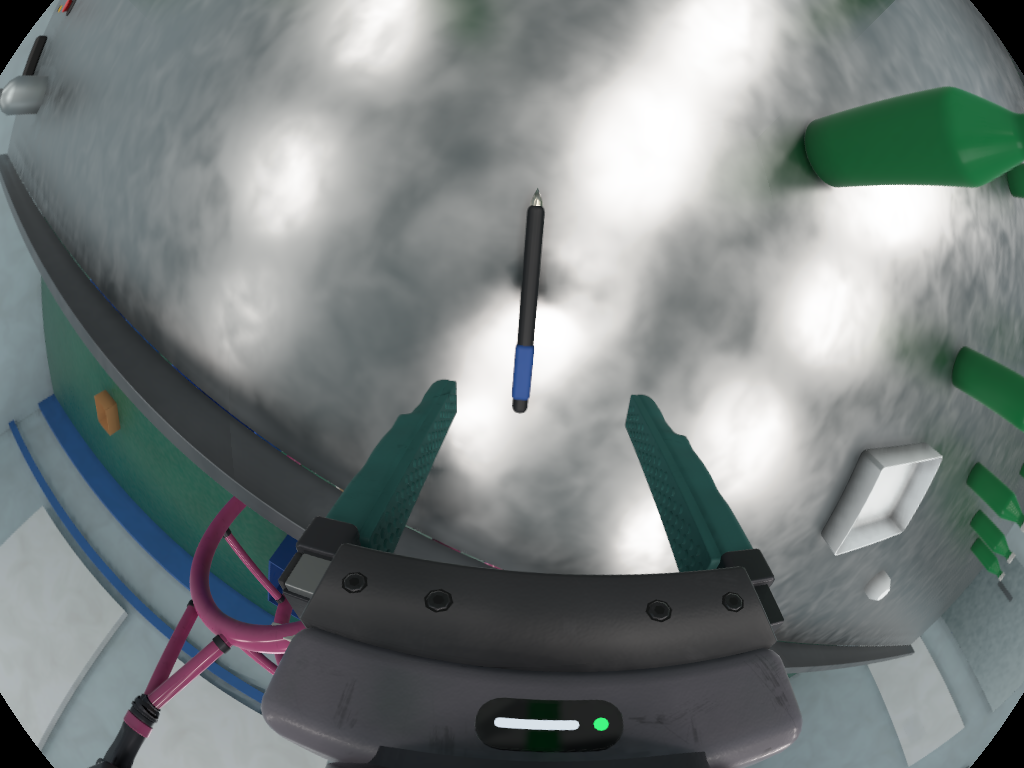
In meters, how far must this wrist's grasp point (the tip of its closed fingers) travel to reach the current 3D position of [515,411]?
0.15

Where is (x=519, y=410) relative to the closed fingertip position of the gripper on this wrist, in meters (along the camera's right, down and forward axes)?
(-0.008, 0.014, 0.151)

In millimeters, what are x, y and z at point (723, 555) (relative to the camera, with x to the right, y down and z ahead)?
(51, 41, 70)

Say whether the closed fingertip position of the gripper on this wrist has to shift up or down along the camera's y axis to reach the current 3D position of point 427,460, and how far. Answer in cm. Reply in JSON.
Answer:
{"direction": "down", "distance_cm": 1.8}

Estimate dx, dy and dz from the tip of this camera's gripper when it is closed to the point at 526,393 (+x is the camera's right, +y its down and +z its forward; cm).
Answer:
(-0.2, -0.1, 14.2)

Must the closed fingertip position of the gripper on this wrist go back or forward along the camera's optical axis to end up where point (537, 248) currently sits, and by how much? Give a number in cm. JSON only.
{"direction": "forward", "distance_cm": 9.7}

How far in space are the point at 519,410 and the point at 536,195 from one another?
18.2 centimetres

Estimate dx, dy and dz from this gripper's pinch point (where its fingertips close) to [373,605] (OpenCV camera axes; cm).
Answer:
(-3.7, 2.7, -11.9)

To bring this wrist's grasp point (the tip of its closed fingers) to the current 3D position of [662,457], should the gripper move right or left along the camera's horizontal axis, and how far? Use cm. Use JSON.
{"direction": "right", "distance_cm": 3.7}

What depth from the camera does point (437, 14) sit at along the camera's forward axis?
194 millimetres

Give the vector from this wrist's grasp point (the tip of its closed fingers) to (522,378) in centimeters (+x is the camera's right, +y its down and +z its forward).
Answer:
(-0.6, -1.4, 13.6)

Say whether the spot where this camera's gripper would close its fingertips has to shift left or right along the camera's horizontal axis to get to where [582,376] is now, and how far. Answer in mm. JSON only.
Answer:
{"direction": "right", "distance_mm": 48}

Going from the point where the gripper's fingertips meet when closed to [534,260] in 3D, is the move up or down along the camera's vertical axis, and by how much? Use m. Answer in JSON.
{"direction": "up", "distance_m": 0.105}

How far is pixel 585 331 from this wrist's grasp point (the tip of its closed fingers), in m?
0.15

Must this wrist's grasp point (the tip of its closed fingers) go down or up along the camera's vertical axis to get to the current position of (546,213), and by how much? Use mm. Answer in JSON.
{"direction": "up", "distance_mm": 146}

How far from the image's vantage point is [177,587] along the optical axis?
1895mm

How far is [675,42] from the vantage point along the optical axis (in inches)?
7.45

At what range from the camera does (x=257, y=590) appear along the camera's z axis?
214.7 centimetres
